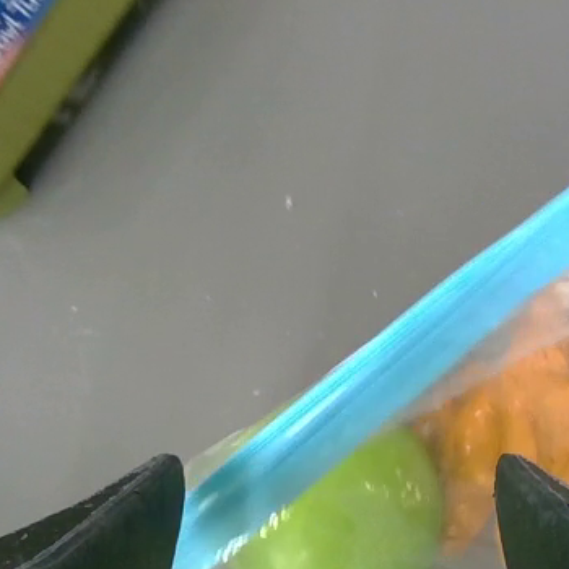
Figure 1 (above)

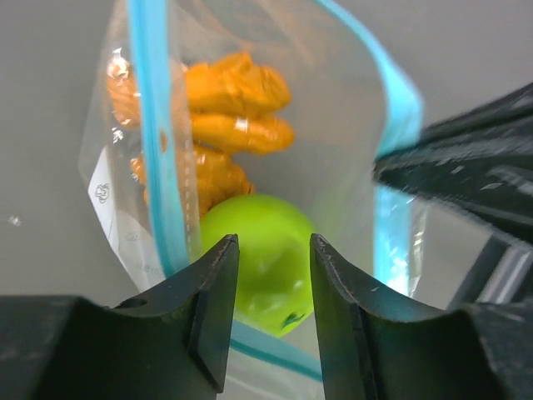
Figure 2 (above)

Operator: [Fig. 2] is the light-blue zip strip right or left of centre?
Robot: left
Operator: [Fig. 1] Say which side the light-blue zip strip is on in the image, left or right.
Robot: right
